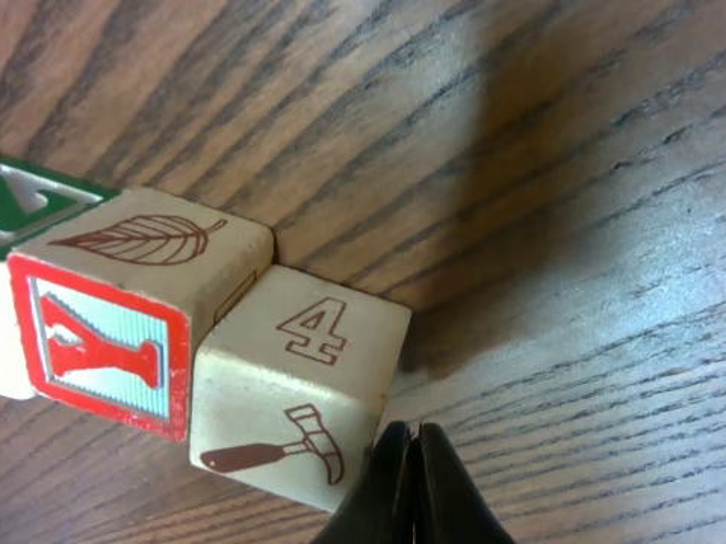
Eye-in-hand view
<question>If the teal-lettered block at (x=3, y=198) tows the hammer block at (x=300, y=352) behind it, which way is the pair heading in the image, left or right?</question>
<answer>left</answer>
<question>In the image, which direction should the hammer block at (x=300, y=352) be nudged to increase its distance from the teal-lettered block at (x=3, y=198), left or right?</question>
<answer>right</answer>
